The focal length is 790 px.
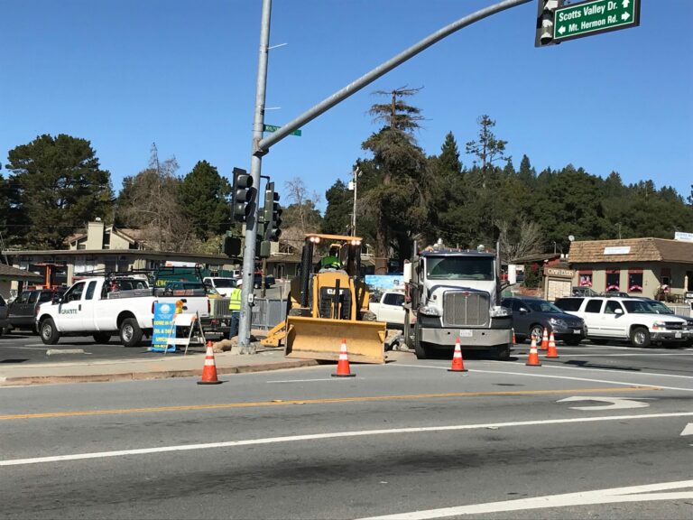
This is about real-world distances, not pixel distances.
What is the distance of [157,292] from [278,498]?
697 inches

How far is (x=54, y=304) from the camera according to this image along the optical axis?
2508 cm

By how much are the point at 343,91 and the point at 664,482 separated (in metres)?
12.0

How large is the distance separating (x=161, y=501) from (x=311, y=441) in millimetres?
2816

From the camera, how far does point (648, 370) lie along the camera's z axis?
1975 centimetres

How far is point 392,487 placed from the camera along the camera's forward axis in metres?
6.98

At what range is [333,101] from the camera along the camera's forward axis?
1764cm

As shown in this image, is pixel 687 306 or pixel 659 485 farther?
pixel 687 306

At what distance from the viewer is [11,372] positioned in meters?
15.5

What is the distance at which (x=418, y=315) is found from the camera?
21.0 metres

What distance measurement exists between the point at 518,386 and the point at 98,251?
181 feet

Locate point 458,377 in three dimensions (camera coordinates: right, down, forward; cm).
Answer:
(229, 240, 1605)

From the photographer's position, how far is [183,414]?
10688mm

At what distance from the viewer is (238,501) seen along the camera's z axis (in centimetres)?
644

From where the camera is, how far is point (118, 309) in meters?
23.8

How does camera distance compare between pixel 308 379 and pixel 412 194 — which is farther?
pixel 412 194

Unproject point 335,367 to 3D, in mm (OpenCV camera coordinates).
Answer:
(-260, 2486, 18125)

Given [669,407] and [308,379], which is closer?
[669,407]

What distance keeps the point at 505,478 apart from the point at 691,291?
50.1 m

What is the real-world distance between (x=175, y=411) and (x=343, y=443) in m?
3.17

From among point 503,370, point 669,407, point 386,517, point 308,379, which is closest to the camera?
point 386,517

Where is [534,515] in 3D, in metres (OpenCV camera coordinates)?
(1.48, 2.01, 6.19)

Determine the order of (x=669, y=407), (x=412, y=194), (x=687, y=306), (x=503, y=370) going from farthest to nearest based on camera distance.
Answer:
(x=412, y=194)
(x=687, y=306)
(x=503, y=370)
(x=669, y=407)
